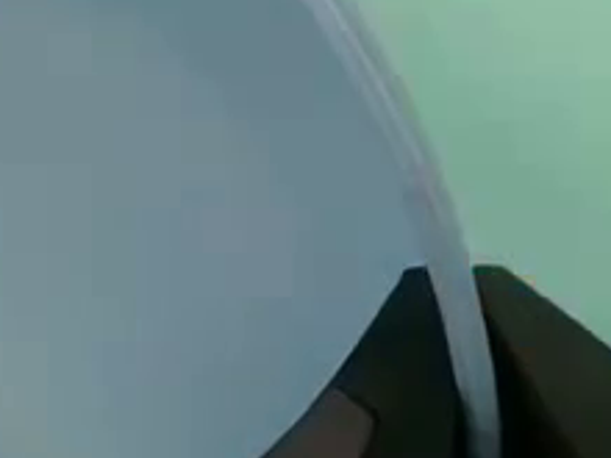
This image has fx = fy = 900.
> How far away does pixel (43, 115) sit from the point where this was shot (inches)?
It's roughly 5.0 inches from the lens.
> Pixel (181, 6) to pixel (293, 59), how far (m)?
Best guess: 0.016 meters.
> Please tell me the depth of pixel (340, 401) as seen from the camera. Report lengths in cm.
It's roughly 7.3 centimeters from the lens.
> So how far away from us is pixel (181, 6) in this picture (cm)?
I'd estimate 11.2 centimeters.
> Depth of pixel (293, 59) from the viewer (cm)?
Its depth is about 10.9 centimeters.
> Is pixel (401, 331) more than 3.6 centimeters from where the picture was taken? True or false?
True.
